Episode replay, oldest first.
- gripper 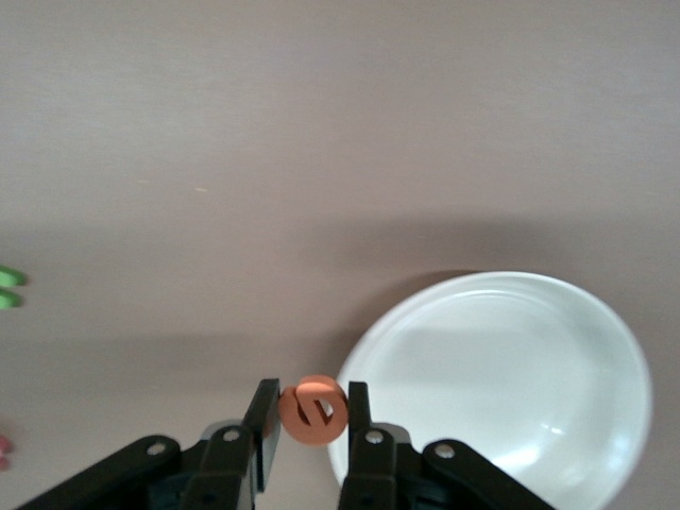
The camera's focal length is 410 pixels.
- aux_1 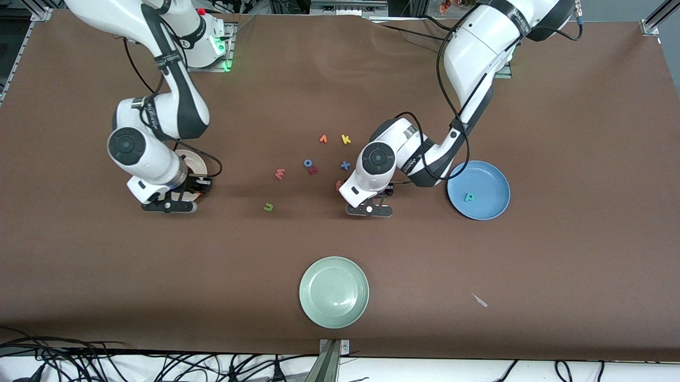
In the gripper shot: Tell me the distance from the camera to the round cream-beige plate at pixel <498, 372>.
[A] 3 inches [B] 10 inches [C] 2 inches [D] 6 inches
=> [B]
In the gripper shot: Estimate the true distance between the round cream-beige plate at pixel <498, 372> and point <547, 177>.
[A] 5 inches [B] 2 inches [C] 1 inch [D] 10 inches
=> [A]
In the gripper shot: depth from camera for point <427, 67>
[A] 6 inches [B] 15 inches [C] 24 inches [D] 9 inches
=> [D]
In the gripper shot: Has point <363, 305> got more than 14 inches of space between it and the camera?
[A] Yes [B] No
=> [B]
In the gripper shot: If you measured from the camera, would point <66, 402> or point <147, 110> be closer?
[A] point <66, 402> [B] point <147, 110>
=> [B]
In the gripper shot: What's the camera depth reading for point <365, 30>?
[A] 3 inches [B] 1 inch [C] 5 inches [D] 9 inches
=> [D]
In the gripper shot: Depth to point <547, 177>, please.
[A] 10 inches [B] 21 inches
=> [A]
